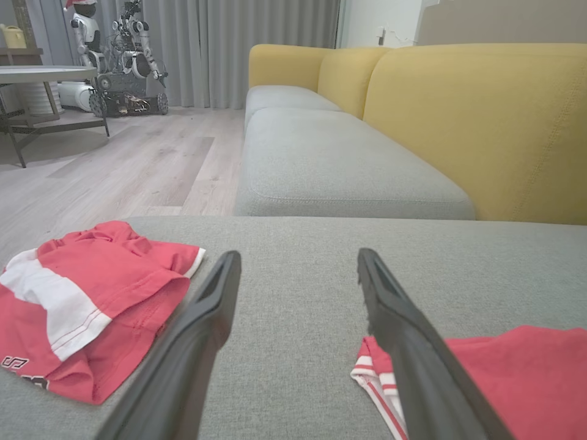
The distance from the camera to the spot at pixel (14, 74) is 1.46 m.
Comparing the spot at pixel (349, 76) and the red garment near (567, 385), the more distant object is the spot at pixel (349, 76).
The spot at pixel (87, 351) sits 0.23 m from the camera.
